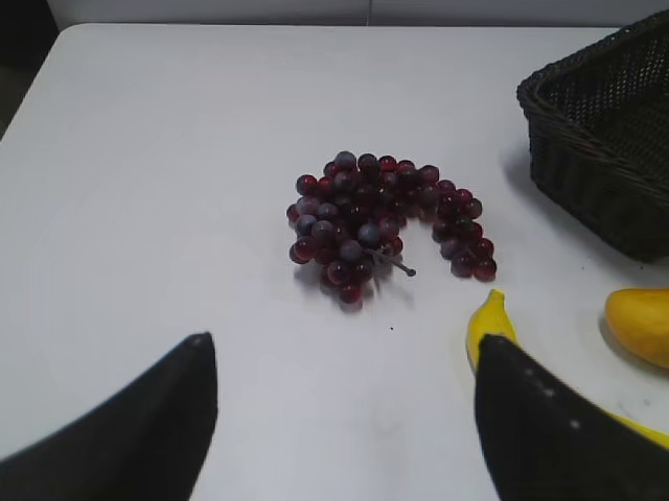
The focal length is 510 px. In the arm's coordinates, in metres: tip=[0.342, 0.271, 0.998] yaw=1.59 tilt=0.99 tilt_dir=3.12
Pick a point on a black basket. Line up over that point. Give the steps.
Black basket: pixel (606, 156)
Spot straight below the gripper: below the picture
Gap right in the picture: about 0.206 m
Gap up in the picture: about 0.233 m
Picture right, in the arm's axes = (cos(yaw), sin(yaw)) = (cos(1.59), sin(1.59)) = (-0.019, 1.000)
Picture up, in the arm's axes = (-sin(yaw), cos(yaw)) = (-1.000, -0.019)
Move = gap right * picture right + gap up * picture up = 0.206 * (-0.019, 1.000) + 0.233 * (-1.000, -0.019) = (-0.237, 0.202) m
Target = tip + move = (0.342, 0.271) + (-0.237, 0.202) = (0.105, 0.473) m
Distance to move = sqrt((-0.237)^2 + 0.202^2) = 0.311 m
Lined up already (within 0.02 m)? 0.311 >= 0.02, so no
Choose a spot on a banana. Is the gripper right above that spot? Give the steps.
Banana: pixel (489, 326)
Spot straight below the gripper: below the picture
Gap right in the picture: about 0.119 m
Gap up in the picture: about 0.124 m
Picture right, in the arm's axes = (cos(yaw), sin(yaw)) = (cos(1.59), sin(1.59)) = (-0.019, 1.000)
Picture up, in the arm's axes = (-sin(yaw), cos(yaw)) = (-1.000, -0.019)
Move = gap right * picture right + gap up * picture up = 0.119 * (-0.019, 1.000) + 0.124 * (-1.000, -0.019) = (-0.126, 0.117) m
Target = tip + move = (0.342, 0.271) + (-0.126, 0.117) = (0.216, 0.388) m
Distance to move = sqrt((-0.126)^2 + 0.117^2) = 0.172 m
Lined up (within 0.02 m)? 0.172 >= 0.02, so no
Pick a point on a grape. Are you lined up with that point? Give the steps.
Grape: pixel (385, 223)
Spot straight below the gripper: below the picture
Gap right in the picture: about 0.047 m
Gap up in the picture: about 0.208 m
Picture right, in the arm's axes = (cos(yaw), sin(yaw)) = (cos(1.59), sin(1.59)) = (-0.019, 1.000)
Picture up, in the arm's axes = (-sin(yaw), cos(yaw)) = (-1.000, -0.019)
Move = gap right * picture right + gap up * picture up = 0.047 * (-0.019, 1.000) + 0.208 * (-1.000, -0.019) = (-0.209, 0.043) m
Target = tip + move = (0.342, 0.271) + (-0.209, 0.043) = (0.133, 0.314) m
Distance to move = sqrt((-0.209)^2 + 0.043^2) = 0.213 m
Lined up (within 0.02 m)? 0.213 >= 0.02, so no
